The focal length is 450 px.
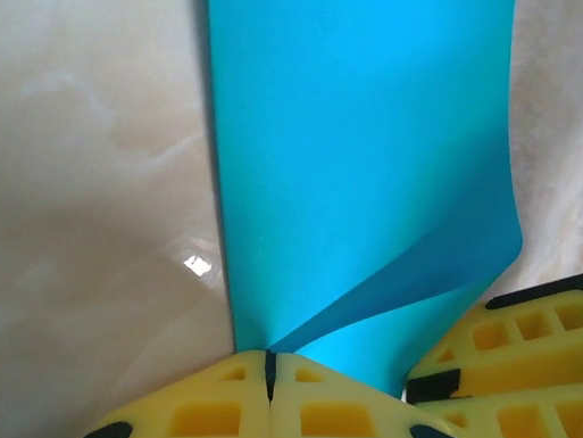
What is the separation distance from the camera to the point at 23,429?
64 mm

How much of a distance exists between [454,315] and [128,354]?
0.106 meters

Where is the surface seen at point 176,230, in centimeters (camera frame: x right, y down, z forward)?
(-1.9, 0.2, 7.4)

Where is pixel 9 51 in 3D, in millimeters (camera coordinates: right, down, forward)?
(-34, -20, 52)

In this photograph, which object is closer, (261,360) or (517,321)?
(261,360)

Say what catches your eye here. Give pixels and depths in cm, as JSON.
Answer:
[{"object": "counter", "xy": [49, 163], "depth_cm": 5.8}, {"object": "sheet", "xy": [366, 106], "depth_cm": 9.9}]

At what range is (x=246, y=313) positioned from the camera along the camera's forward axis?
0.293 ft

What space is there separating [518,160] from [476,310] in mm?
57

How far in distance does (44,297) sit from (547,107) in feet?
0.583

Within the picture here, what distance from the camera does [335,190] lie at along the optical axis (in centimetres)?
9.9

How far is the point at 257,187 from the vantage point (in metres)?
0.084

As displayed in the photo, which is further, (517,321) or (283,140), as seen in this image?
(517,321)

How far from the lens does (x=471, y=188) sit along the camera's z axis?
142 mm

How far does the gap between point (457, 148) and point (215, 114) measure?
0.273 feet

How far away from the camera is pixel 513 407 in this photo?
0.114 m

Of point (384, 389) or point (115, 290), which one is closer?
point (115, 290)

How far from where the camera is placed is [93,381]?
70 millimetres

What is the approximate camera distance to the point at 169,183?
7.1cm
